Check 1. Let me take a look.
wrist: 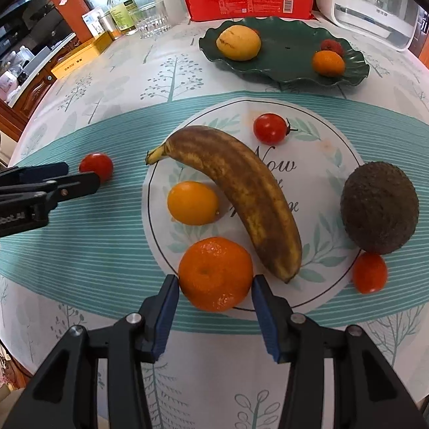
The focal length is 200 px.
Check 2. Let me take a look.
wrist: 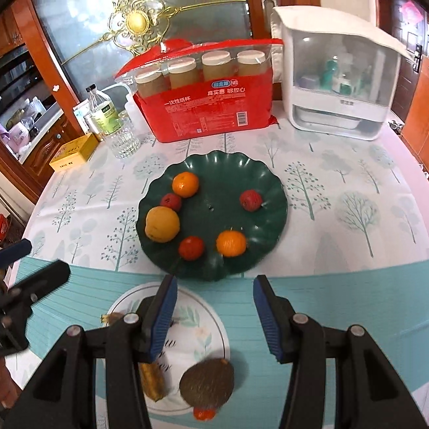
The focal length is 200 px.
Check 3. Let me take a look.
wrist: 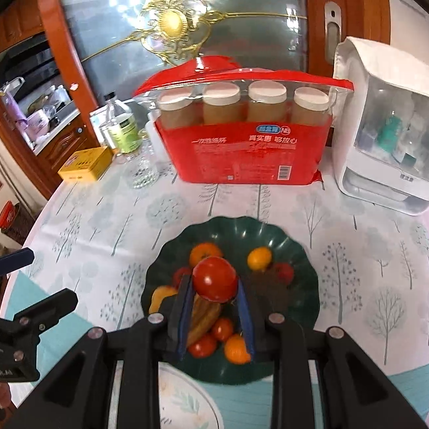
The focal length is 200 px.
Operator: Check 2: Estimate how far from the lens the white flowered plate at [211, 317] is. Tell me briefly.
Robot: 24.9 cm.
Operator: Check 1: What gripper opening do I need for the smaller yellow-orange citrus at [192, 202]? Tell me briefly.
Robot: About 3.8 cm.
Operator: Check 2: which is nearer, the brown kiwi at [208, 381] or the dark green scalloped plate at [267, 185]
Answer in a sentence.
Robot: The brown kiwi is closer.
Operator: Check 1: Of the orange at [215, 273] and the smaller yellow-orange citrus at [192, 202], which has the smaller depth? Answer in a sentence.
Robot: That's the orange.
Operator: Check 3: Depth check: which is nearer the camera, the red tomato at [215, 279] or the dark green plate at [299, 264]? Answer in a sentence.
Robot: I'd say the red tomato.
